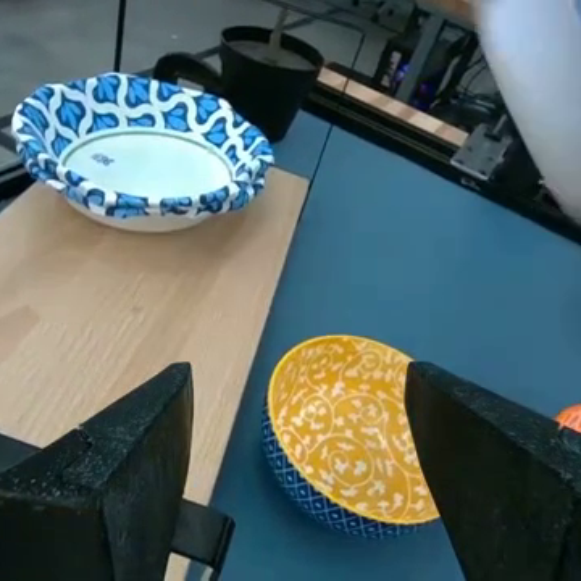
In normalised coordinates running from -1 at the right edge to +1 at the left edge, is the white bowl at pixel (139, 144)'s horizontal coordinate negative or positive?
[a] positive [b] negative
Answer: a
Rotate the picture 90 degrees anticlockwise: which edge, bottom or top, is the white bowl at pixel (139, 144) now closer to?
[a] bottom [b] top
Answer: a
